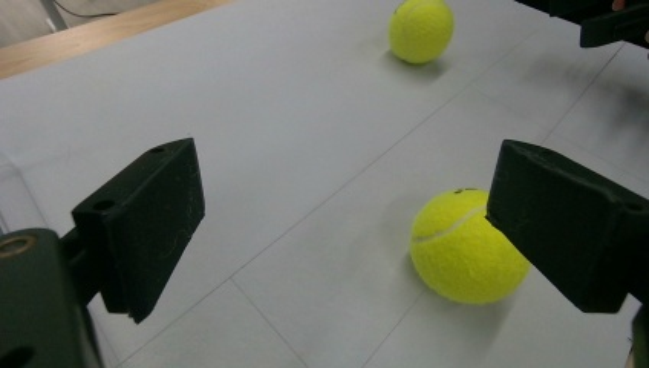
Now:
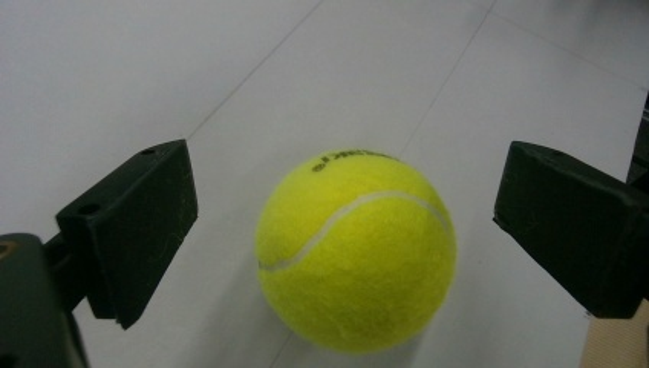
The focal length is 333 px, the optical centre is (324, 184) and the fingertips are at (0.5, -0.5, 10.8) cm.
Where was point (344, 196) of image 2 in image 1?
[476, 203]
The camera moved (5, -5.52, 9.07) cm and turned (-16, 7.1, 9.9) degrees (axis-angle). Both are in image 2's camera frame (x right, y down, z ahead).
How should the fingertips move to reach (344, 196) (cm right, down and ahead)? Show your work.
Same point in image 1: (476, 203)
Lens distortion: small
Without the rotation = (476, 203) rotated by (16, -7.1, -9.9) degrees = (426, 87)
Shift in y = 87 - 196 = -109 px
Pixels from centre = 87 - 184 = -97 px
Depth = (focal length * move down - pixels from centre * move ahead) / shift = (333 * (-5.52) - (-97) * 9.07) / (-109) = (-1838.16 - (-879.79)) / (-109) = -958.37 / (-109) = 8.8 cm
Right of the camera = (x - centre x) * depth / focal length = (344 - 324) * 8.8 / 333 = 0.5 cm
Down from the camera = (y - centre y) * depth / focal length = (196 - 184) * 8.8 / 333 = 0.3 cm
From the fingertips = (right, down, depth) - fingertips = (0.5, 0.3, 8.8) - (0.5, -0.5, 10.8) = (0.0, 0.8, -2.0) cm
Is that point where the fingertips would close? yes
